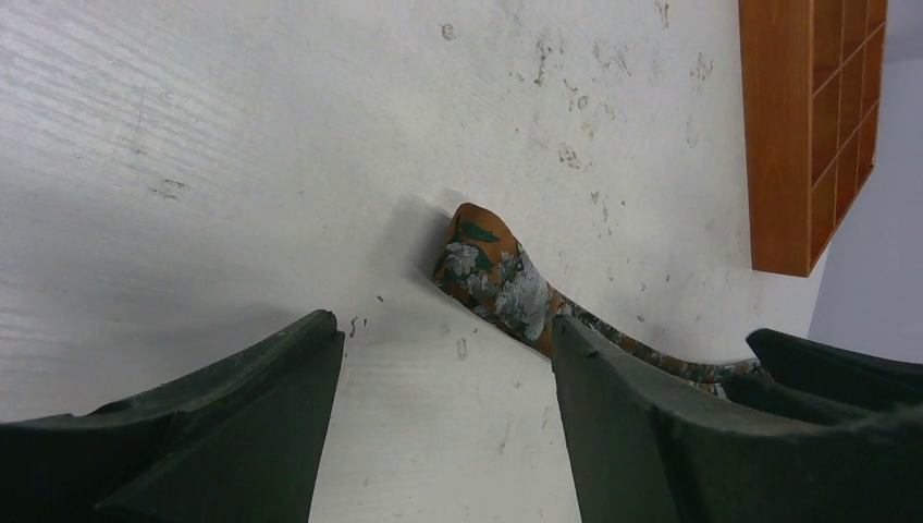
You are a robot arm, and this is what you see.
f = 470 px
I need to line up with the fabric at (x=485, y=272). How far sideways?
right: 1.6 centimeters
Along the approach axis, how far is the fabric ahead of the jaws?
approximately 4.2 centimeters
